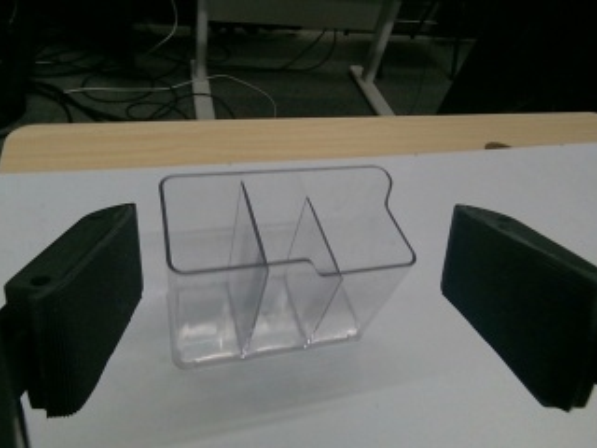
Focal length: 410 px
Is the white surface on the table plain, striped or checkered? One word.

Plain

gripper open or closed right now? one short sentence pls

The gripper is open.

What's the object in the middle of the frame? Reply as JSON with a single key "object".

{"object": "clear plastic organizer with three compartments"}

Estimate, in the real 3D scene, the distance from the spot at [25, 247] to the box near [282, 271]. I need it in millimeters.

About 204 mm

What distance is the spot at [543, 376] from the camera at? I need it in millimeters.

About 82 mm

